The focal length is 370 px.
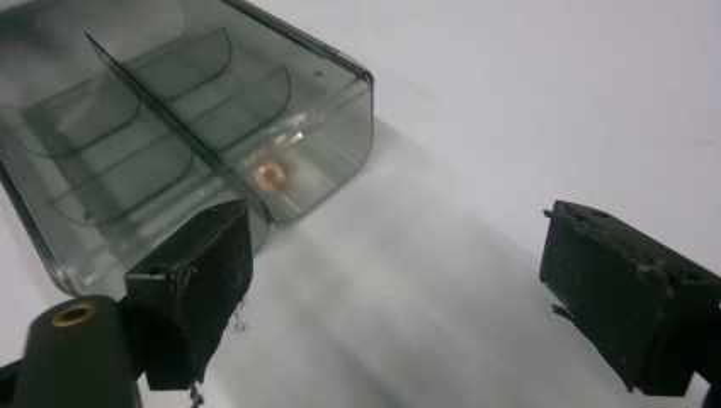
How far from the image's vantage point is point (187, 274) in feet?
0.216

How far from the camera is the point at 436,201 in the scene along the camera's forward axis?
0.547ft

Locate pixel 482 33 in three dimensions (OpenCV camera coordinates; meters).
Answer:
(0.083, -0.115, 0.246)

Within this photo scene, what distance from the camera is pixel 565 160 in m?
0.178

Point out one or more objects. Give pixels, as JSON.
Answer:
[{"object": "coppery ring", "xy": [271, 177]}]

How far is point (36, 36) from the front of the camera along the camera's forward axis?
0.199 metres

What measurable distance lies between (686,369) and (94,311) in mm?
104

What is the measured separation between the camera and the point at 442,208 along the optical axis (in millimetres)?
165

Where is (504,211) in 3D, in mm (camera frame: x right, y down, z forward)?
(64, 3, 162)

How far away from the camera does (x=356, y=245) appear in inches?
6.11

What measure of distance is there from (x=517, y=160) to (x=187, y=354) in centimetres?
16.4

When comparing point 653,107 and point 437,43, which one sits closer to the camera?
point 653,107

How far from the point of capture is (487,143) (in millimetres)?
187

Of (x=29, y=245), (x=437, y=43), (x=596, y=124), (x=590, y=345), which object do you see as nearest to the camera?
(x=590, y=345)

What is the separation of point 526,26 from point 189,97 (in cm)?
22.3

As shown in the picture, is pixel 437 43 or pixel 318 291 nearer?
pixel 318 291

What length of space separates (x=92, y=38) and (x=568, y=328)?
0.288 meters

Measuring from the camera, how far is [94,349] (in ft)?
0.176
